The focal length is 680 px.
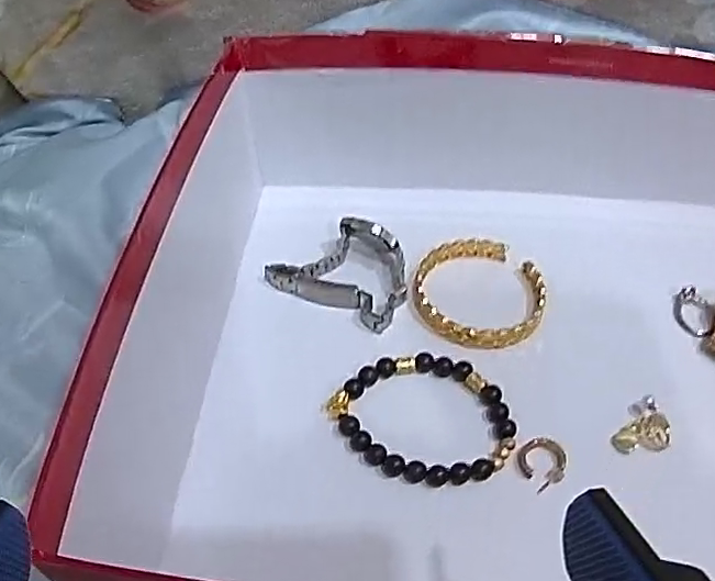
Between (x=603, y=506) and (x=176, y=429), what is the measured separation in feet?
0.555

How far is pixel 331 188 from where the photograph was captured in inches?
13.79

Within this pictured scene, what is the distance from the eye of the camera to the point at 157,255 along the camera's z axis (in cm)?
21.9

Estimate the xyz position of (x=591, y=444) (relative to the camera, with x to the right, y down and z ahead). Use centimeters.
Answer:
(9.1, 5.8, 24.6)

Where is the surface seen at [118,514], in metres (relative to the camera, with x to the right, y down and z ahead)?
(-0.070, 0.066, 0.183)

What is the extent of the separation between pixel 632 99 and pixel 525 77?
54 millimetres

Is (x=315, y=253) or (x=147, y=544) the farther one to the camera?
(x=315, y=253)

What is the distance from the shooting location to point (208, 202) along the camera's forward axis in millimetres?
267

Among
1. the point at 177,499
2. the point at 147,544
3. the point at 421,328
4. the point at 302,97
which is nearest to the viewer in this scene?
the point at 147,544

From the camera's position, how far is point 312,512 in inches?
9.12

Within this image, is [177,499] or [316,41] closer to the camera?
[177,499]

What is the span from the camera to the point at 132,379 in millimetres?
196

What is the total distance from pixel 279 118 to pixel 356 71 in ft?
0.150

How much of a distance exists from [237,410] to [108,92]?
0.910 ft

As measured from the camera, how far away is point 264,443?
0.251 meters

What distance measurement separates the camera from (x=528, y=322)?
0.918 ft

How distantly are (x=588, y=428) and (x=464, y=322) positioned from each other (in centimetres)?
7.1

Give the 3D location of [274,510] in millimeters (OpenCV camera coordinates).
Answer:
(-29, 79, 232)

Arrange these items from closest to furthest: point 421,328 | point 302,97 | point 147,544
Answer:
point 147,544 → point 421,328 → point 302,97

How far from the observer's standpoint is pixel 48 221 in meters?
0.322

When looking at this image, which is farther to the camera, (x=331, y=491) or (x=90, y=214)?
(x=90, y=214)

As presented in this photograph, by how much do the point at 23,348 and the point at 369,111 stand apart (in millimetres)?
198

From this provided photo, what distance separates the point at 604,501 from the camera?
0.342ft
